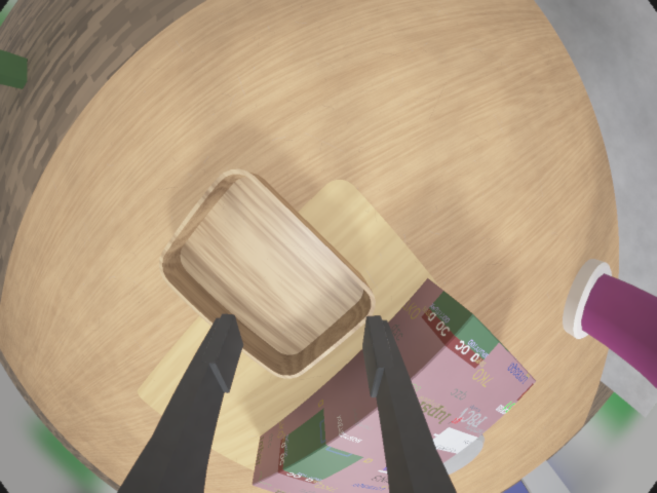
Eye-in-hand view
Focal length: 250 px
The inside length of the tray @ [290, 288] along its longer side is 102 millimeters.
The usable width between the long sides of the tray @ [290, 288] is 73 millimeters.
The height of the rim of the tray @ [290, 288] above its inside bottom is 22 millimeters.
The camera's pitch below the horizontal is 78°.
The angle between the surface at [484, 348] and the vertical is 90°.
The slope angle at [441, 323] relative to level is 90°.
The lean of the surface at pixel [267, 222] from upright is 90°.
